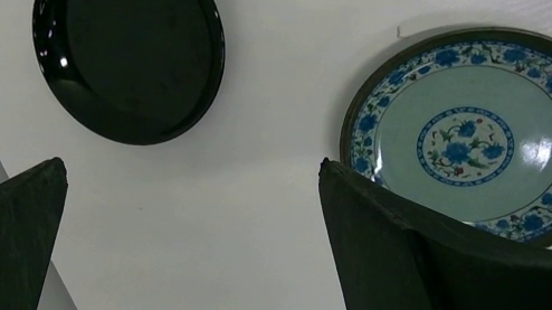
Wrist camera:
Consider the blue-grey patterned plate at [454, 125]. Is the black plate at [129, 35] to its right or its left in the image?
Left

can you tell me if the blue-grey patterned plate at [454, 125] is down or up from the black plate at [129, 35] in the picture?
Down

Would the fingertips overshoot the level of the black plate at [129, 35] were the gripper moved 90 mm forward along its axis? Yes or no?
No

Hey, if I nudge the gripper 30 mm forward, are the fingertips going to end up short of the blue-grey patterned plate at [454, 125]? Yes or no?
Yes

